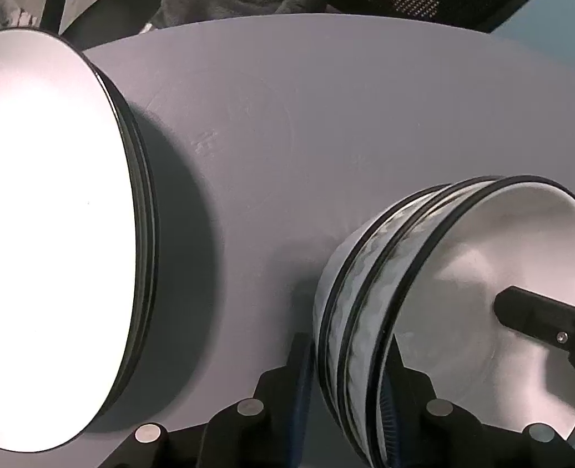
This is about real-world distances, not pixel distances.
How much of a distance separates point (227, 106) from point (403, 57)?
0.101m

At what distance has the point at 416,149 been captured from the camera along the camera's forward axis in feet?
0.556

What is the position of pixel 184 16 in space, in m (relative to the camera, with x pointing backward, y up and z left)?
(-0.326, 0.250, 0.130)

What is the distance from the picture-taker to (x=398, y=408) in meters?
0.074

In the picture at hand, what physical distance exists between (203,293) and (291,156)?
0.250ft

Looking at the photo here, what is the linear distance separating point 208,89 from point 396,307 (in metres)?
0.130

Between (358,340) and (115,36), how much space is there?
43.4 centimetres

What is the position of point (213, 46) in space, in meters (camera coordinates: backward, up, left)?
(-0.150, 0.093, 0.040)

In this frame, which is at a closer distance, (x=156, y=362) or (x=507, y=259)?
(x=507, y=259)

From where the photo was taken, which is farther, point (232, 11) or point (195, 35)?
point (232, 11)

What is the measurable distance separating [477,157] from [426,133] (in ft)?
0.124

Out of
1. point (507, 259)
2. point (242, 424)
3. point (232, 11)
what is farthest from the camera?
point (232, 11)

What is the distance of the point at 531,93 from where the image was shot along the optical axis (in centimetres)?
18.4

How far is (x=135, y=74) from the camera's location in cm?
14.4

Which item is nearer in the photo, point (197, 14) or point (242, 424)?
point (242, 424)

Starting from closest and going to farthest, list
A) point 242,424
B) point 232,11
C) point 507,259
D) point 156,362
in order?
point 242,424 → point 507,259 → point 156,362 → point 232,11

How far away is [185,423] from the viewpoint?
0.155 meters

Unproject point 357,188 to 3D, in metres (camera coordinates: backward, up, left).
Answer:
(-0.165, 0.023, -0.034)

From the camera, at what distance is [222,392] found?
158mm

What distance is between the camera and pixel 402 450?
0.202ft

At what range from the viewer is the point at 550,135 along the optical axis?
188mm

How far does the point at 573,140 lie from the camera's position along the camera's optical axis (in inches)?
7.63

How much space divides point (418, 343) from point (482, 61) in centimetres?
18.1
